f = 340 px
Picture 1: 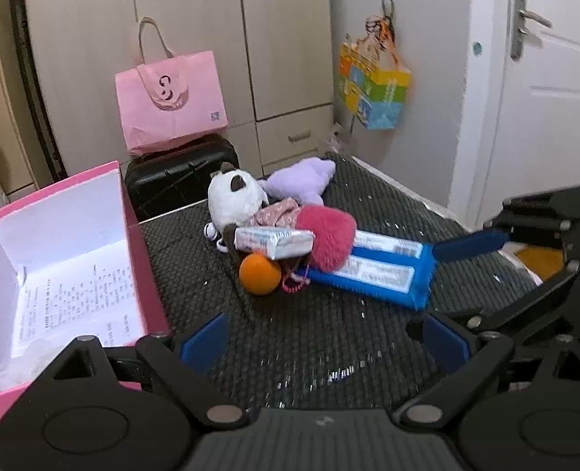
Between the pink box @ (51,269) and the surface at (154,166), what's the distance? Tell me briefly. The distance is about 61.4 cm.
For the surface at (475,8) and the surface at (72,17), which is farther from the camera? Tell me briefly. That's the surface at (72,17).
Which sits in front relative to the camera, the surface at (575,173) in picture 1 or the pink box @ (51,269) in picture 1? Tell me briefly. It's the pink box @ (51,269) in picture 1.
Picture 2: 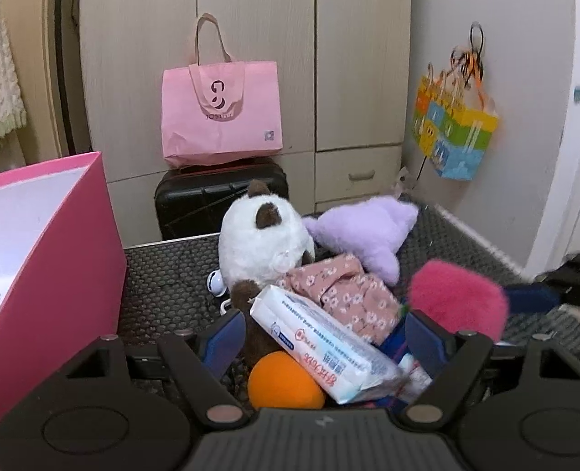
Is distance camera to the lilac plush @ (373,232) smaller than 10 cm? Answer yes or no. No.
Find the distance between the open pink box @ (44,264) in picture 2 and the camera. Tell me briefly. About 12.7 cm from the camera.
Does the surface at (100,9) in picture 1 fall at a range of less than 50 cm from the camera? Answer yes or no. No.
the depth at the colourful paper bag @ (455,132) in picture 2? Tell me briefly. It's about 72.4 cm away.
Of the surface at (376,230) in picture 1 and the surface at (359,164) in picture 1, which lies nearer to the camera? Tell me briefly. The surface at (376,230) in picture 1.
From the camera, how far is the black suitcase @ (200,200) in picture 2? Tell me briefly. The camera is 82.6 cm from the black suitcase @ (200,200) in picture 2.
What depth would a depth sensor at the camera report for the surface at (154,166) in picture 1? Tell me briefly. Somewhere near 93.5 cm.
